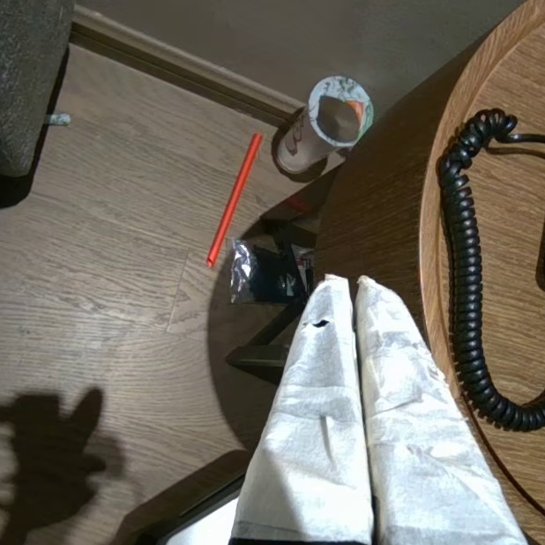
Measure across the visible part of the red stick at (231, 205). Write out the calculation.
True size ≈ 23.8 cm
Endpoints: (208, 267), (259, 133)
Apparent size = √((259 - 208)² + (267 - 133)²) = 143 px
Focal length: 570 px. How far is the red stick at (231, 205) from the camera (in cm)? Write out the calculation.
Distance = focal length · true size / apparent size = 570 · 23.8 / 143 = 94.9 cm
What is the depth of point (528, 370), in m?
0.342
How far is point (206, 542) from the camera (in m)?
0.645
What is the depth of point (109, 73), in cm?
85.6
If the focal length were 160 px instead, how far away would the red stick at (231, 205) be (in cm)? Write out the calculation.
Distance = focal length · true size / apparent size = 160 · 23.8 / 143 = 26.6 cm
